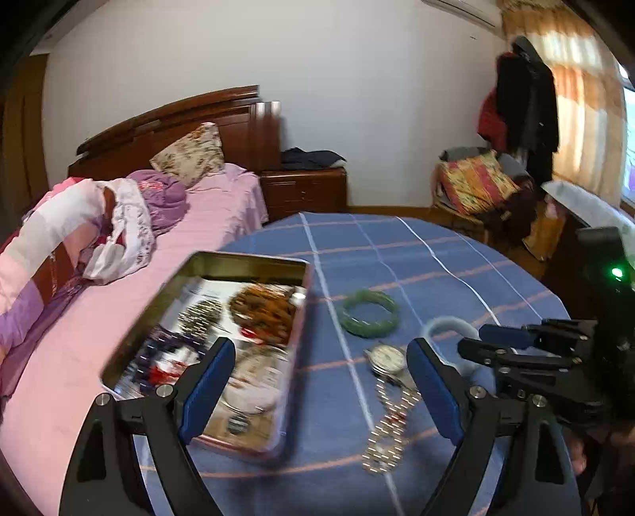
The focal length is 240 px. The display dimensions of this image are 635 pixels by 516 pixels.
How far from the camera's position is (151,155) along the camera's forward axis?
1.26m

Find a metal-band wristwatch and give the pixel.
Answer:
(387, 359)

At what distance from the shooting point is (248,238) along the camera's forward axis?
1.263 ft

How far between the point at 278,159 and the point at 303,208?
1.194 ft

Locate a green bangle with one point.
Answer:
(369, 295)

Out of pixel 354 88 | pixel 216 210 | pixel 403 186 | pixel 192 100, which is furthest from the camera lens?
pixel 403 186

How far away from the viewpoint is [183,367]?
18.5 centimetres

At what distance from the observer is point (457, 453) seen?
0.147 feet

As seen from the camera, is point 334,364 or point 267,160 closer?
point 334,364

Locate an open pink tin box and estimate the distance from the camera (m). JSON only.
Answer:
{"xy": [246, 262], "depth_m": 0.276}

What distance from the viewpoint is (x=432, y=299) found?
0.27 m

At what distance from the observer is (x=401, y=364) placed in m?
0.20

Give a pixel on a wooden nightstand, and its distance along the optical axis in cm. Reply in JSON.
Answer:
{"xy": [306, 191], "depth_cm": 144.4}

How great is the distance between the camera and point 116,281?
0.54 meters

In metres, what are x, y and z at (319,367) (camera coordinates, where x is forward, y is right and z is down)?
(0.209, 0.000, 0.084)

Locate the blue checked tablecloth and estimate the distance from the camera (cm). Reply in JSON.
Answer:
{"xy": [397, 246], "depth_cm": 37.1}

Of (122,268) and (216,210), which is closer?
(122,268)

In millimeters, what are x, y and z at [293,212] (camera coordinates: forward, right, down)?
(1512, -167, -387)

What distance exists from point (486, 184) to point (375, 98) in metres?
1.05

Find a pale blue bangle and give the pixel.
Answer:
(449, 322)

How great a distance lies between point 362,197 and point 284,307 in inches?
73.53

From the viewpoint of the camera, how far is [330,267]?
0.33 metres

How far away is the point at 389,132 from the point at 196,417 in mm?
2015
